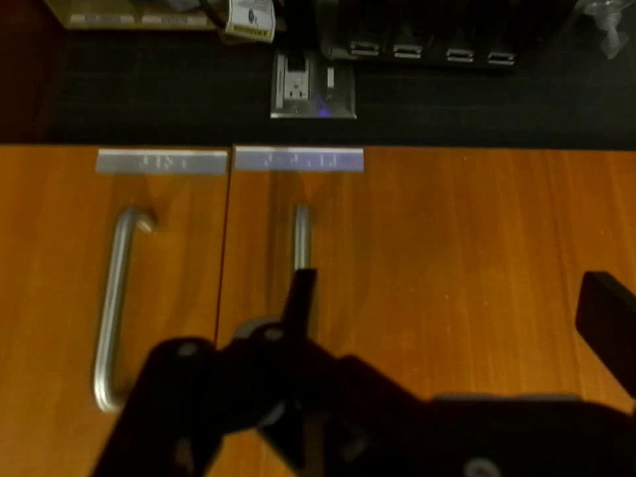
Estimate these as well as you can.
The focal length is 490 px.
How far away from the viewer does point (324, 20) sit (mm)? Around 554 millimeters
Find the depth of point (217, 63). (in mm) Around 676 millimeters
What's the range from the camera to point (16, 304) (mm)? Around 273 millimeters
Is point (420, 161) more remote from the camera than point (31, 55)? Answer yes or no. No
Work out which of point (514, 126) and point (468, 305) is closer to the camera. Point (468, 305)
Between point (420, 161) and point (514, 126), what's the distance (mm)? Around 413 millimeters
